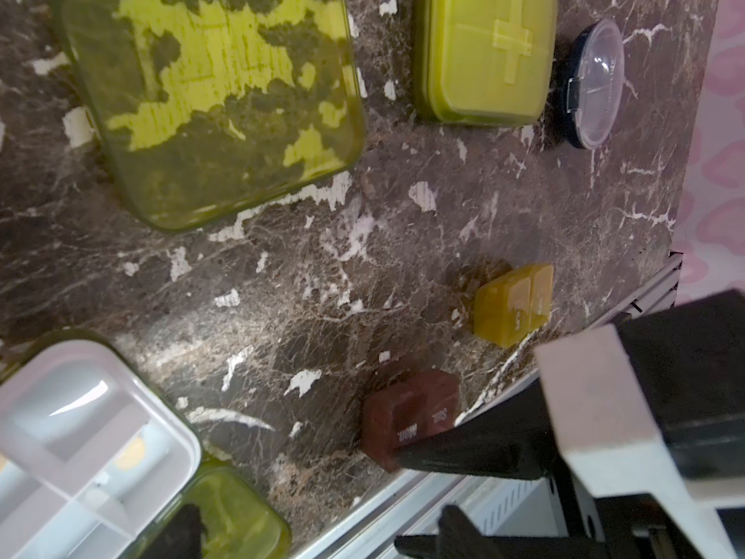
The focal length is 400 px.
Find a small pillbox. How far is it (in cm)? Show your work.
Position in the image: (513, 304)
Edge pixels: (474, 334), (553, 275)
Span in the image = √((553 − 474)² + (334 − 275)²) = 99 px
Physical span ≈ 6.6 cm
Distance from the camera = focal length × physical span ÷ span in the image = 400 × 6.6 ÷ 99 = 26.7 cm
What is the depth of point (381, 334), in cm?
21.3
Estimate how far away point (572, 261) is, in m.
0.35
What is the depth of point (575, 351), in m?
0.10
